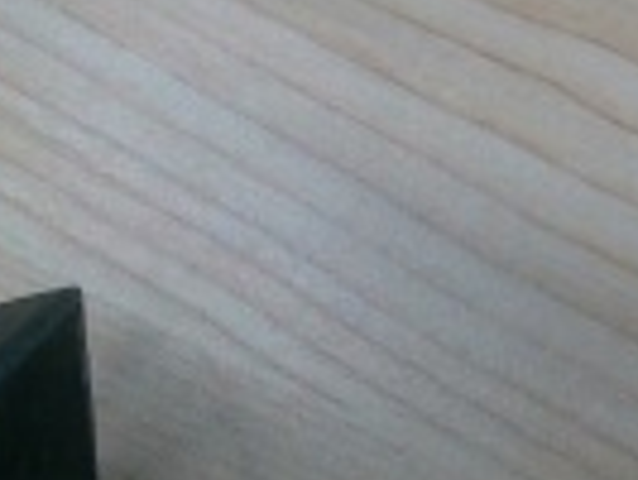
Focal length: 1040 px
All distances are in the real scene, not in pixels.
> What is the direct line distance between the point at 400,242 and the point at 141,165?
Around 3.2 centimetres
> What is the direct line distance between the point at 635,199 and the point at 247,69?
Around 4.9 centimetres
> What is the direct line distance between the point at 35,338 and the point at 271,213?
Around 4.1 centimetres
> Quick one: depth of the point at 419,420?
Around 10.5 centimetres
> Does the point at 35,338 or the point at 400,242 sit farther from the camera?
The point at 400,242
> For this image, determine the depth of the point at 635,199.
Around 11.7 centimetres
